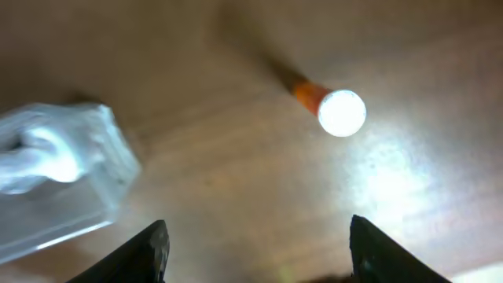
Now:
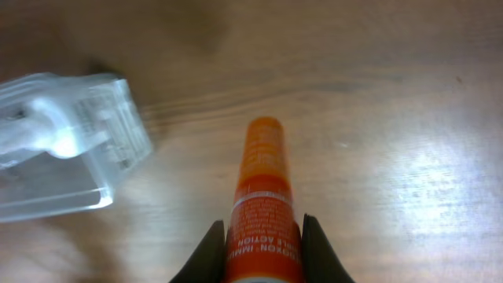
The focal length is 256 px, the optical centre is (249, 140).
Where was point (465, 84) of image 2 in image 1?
[388, 73]
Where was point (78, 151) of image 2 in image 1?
[79, 173]
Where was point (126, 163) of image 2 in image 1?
[122, 181]
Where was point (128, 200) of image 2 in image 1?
[118, 224]
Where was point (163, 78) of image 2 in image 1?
[144, 100]
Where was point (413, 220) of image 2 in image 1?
[374, 189]
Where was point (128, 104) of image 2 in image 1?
[115, 128]
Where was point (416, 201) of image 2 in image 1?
[374, 171]
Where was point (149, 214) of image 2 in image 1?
hidden
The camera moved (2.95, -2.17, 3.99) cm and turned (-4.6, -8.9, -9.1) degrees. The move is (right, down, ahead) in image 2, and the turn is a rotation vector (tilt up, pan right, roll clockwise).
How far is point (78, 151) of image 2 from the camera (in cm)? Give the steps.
Match in image 1: (79, 173)
Lens distortion: small
Without the rotation = (79, 173) rotated by (4.6, 8.9, 9.1) degrees = (130, 129)
Parallax in x = 130 - 78 = 52 px
Pixels from centre = 130 - 249 = -119 px
Depth = (focal length × move right - pixels from centre × move ahead) / parallax = (256 × 2.95 - (-119) × 3.99) / 52 = (755.2 - (-474.81)) / 52 = 1230.01 / 52 = 23.7 cm
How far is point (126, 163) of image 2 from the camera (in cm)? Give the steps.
Match in image 1: (122, 181)
Lens distortion: small
Without the rotation = (122, 181) rotated by (4.6, 8.9, 9.1) degrees = (166, 142)
Parallax in x = 166 - 126 = 40 px
Pixels from centre = 166 - 249 = -83 px
Depth = (focal length × move right - pixels from centre × move ahead) / parallax = (256 × 2.95 - (-83) × 3.99) / 40 = (755.2 - (-331.17)) / 40 = 1086.37 / 40 = 27.2 cm
